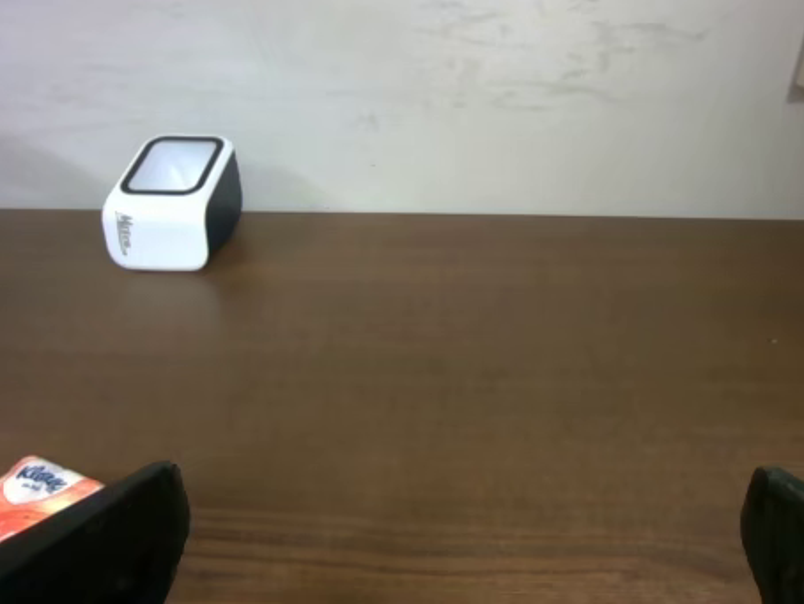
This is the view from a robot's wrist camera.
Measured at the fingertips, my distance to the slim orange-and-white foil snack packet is 0.270 m.
